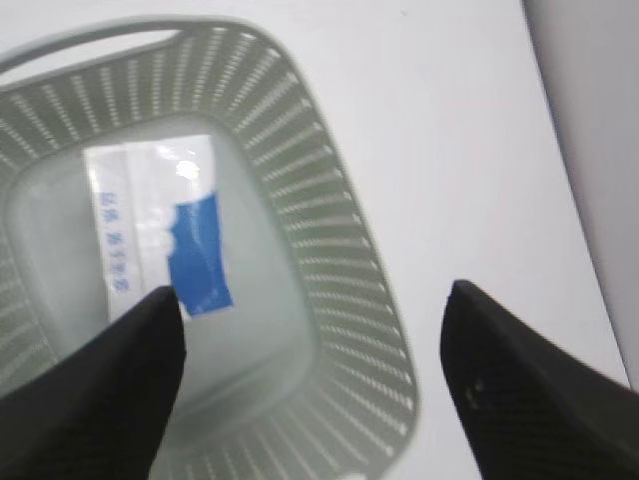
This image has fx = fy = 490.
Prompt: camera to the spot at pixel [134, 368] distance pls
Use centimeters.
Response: 9.1 centimeters

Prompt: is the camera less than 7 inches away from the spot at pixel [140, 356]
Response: Yes

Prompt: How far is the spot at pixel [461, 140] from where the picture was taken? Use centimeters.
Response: 32.0 centimeters

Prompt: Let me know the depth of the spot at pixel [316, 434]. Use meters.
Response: 0.279 meters

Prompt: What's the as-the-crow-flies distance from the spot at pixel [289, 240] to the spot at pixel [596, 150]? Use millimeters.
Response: 237 millimeters

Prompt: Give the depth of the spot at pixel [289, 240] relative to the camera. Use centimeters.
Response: 28.0 centimeters

